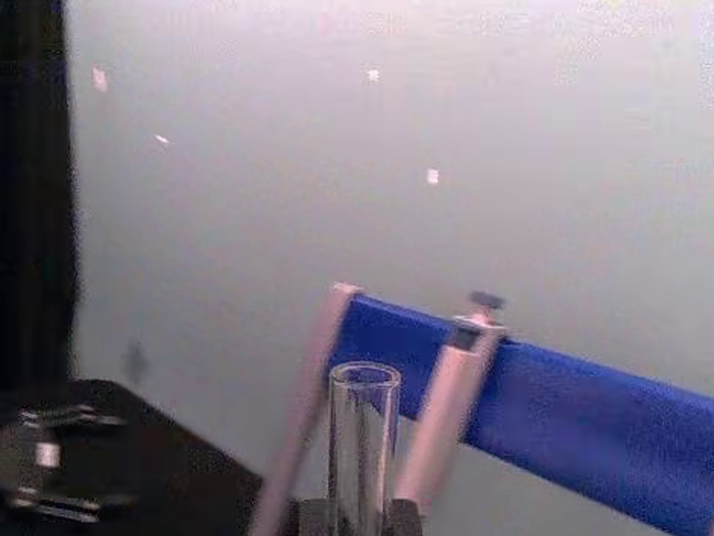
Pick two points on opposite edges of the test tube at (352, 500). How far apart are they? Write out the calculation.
True size ≈ 1.4 cm
Edges: (331, 500), (390, 500)
Apparent size = 390 − 331 = 59 px
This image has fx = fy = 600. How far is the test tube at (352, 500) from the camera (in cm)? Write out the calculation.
Distance = focal length × true size / apparent size = 600 × 1.4 / 59 = 14.2 cm
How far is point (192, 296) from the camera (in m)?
0.781
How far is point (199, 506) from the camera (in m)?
0.632
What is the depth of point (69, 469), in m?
0.682
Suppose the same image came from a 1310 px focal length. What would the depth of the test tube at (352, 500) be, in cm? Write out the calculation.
Distance = focal length × true size / apparent size = 1310 × 1.4 / 59 = 31.1 cm
